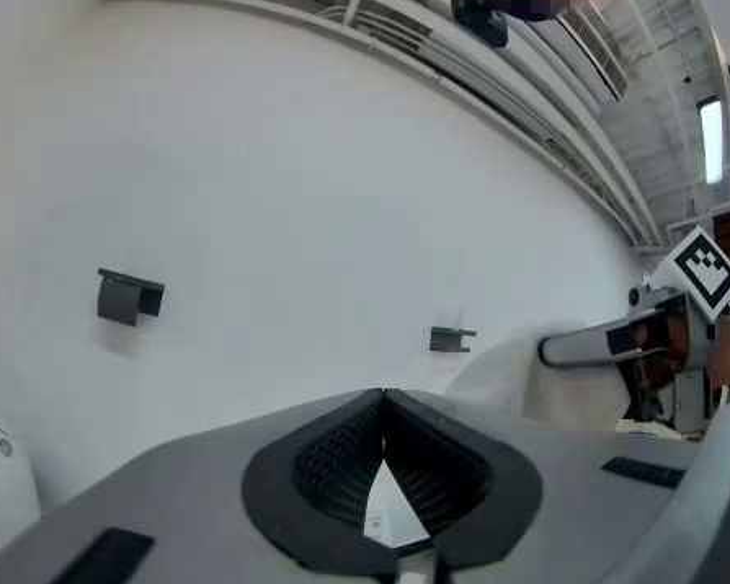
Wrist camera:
What's the depth of the point at column 498, row 97 in this frame? Use a full sentence.
The range from the camera to the point at column 498, row 97 is 1369 mm.
Report the depth value at the point at column 479, row 247. Use a full sentence.
The point at column 479, row 247 lies at roughly 1274 mm from the camera.
Of the two, the point at column 319, row 292 and the point at column 405, row 134, which one is farther back? Use a full sentence.
Of the point at column 319, row 292 and the point at column 405, row 134, the camera is farther from the point at column 405, row 134.
Find out if the point at column 311, row 193 is farther than 500 mm from the camera
True or false?
true
is the point at column 211, row 292 further away than 500 mm from cam
True or false?
true
depth of the point at column 342, row 159
Use a full sentence.
The z-distance from the camera to the point at column 342, row 159 is 1011 mm.
Tell me the distance between the point at column 405, row 134 and the point at column 211, row 292. Use a full sentence.
The real-world distance between the point at column 405, row 134 and the point at column 211, row 292 is approximately 1206 mm.
